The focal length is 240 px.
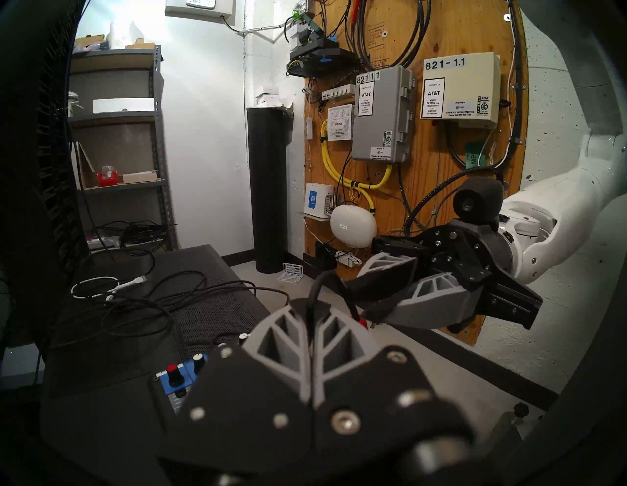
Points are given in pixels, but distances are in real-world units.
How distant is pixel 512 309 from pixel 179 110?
6.251ft

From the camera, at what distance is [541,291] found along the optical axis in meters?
0.724

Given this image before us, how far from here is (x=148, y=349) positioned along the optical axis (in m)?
0.278

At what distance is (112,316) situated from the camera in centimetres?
32.7

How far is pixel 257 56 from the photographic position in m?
1.617

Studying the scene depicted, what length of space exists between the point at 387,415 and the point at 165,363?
303 mm

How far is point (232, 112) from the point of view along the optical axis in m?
1.687

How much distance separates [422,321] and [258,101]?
1.847m

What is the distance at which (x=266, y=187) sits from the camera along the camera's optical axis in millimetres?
1749

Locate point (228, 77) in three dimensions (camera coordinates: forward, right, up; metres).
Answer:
(1.592, -0.609, 1.194)

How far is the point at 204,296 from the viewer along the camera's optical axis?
406 millimetres

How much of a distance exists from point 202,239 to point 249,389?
1.932 m

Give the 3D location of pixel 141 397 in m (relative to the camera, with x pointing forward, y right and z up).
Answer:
(0.212, -0.180, -0.165)

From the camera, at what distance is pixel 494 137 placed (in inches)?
28.70

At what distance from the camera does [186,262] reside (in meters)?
0.529

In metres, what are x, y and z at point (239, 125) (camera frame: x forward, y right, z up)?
(1.748, -0.554, 0.884)

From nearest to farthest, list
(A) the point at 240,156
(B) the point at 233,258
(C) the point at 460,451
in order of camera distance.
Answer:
1. (C) the point at 460,451
2. (A) the point at 240,156
3. (B) the point at 233,258

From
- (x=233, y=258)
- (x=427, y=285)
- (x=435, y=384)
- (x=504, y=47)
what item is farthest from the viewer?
(x=233, y=258)

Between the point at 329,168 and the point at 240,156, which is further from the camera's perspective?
the point at 240,156

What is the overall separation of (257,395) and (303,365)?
20 mm

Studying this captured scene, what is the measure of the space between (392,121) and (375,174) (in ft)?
1.043

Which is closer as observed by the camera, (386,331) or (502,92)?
(502,92)

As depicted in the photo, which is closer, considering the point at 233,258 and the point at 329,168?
the point at 329,168
